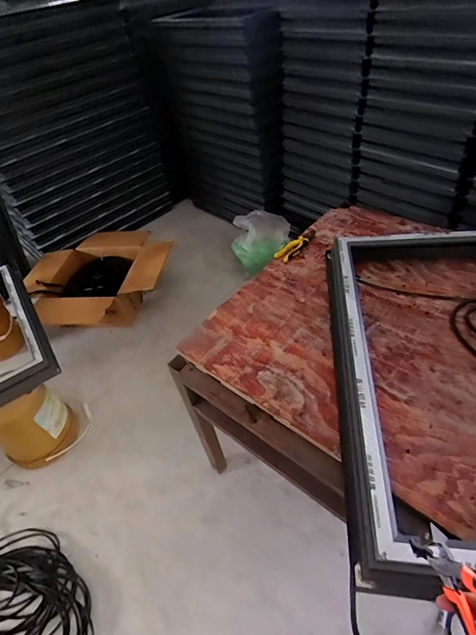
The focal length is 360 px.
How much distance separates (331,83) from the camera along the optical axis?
6.214 ft

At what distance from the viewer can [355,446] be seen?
2.285ft

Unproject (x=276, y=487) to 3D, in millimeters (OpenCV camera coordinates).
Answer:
(150, 671, 1406)

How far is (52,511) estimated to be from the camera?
1426mm

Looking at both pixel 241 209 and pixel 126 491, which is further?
pixel 241 209

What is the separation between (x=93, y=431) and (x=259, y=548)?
0.847 m

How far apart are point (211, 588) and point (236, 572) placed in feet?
0.312

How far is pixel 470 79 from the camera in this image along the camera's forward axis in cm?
144.3

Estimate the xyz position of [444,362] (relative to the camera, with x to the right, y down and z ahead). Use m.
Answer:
(0.494, 0.107, 0.851)

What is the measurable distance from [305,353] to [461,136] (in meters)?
1.310

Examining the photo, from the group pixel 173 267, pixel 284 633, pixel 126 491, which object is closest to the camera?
pixel 284 633

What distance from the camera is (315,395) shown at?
0.825 metres

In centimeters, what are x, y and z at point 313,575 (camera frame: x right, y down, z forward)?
(25.8, 88.1, 121.9)

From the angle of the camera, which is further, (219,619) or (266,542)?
(266,542)

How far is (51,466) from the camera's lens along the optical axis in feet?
5.037

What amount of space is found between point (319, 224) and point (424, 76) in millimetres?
948

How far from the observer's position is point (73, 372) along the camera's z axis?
1884mm

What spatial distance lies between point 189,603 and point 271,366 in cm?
89.2

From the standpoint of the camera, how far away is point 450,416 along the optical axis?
2.494ft

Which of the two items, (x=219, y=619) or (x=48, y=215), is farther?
(x=48, y=215)

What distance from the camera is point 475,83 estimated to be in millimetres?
1425

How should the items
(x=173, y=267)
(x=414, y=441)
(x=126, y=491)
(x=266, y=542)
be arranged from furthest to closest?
(x=173, y=267) > (x=126, y=491) > (x=266, y=542) > (x=414, y=441)

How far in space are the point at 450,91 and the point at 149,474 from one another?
2.117 m
